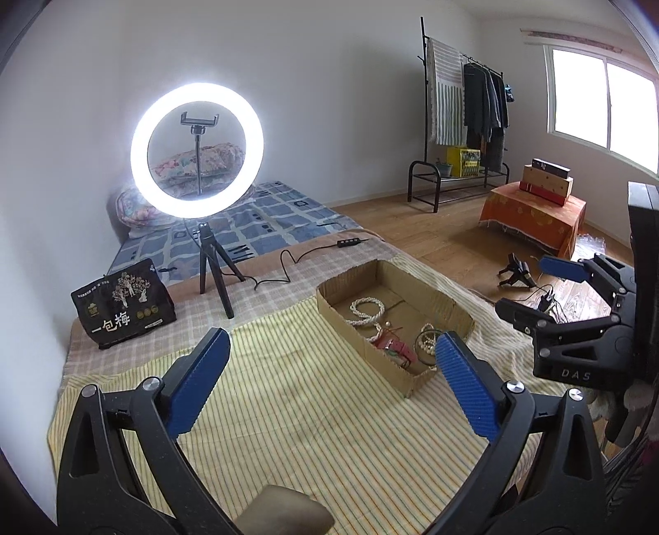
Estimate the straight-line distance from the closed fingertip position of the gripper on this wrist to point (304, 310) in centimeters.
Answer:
38.8

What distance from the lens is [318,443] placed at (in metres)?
0.272

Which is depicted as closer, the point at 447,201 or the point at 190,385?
the point at 190,385

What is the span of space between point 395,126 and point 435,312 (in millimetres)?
2038

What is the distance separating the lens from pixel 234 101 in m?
0.362

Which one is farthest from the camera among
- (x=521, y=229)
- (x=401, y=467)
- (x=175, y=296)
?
(x=521, y=229)

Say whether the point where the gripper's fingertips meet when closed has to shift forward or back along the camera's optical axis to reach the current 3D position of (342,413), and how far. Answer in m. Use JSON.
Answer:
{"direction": "forward", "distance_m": 0.181}

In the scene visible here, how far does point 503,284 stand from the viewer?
1030mm

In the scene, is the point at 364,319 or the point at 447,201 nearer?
the point at 364,319

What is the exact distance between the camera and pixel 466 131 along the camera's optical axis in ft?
6.266

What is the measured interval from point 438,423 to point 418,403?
1.80 inches

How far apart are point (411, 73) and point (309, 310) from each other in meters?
2.357

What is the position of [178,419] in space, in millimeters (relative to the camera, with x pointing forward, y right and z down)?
(61, -51, 53)

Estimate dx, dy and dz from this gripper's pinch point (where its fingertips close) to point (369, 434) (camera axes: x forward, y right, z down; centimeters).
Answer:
(14.8, 5.2, 20.0)

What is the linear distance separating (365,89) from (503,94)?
1.421 meters

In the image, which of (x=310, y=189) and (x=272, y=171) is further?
(x=310, y=189)

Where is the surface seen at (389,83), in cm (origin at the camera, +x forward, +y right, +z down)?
(176.0, 51.0, -151.5)

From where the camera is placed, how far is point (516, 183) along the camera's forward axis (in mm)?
1599

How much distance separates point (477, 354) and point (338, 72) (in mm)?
1986

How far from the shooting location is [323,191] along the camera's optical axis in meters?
1.964

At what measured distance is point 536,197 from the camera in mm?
1337

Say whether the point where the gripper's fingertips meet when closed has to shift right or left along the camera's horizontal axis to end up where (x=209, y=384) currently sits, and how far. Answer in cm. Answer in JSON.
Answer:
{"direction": "left", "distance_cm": 4.9}

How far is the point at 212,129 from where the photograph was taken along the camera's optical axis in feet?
4.452

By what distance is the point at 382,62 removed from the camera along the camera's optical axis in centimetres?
163.1

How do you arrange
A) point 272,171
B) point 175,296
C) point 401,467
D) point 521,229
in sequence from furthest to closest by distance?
point 272,171
point 521,229
point 175,296
point 401,467

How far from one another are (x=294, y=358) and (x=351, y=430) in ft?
0.525

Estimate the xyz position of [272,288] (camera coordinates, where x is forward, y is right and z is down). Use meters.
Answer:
(0.581, -0.136, 0.068)
